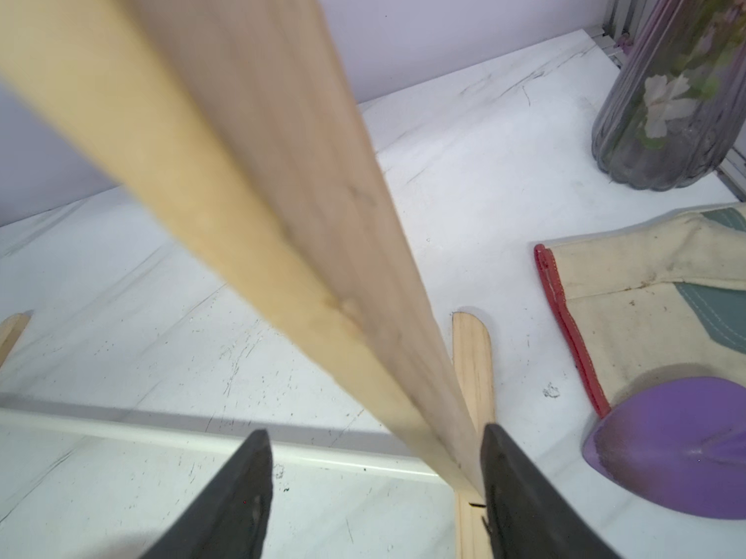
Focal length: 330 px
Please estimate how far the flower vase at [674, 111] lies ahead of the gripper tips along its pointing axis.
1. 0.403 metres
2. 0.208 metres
2.
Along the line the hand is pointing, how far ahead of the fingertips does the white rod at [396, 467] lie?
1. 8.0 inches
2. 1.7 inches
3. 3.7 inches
3.
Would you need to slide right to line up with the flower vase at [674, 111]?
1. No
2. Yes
2.
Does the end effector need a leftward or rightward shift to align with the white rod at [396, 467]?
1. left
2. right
2.
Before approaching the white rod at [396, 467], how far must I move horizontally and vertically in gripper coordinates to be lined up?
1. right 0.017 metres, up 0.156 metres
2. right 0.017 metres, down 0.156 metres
2.
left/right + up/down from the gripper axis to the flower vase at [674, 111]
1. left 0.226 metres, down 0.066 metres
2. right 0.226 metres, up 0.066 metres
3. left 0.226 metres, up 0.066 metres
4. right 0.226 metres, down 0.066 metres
2.
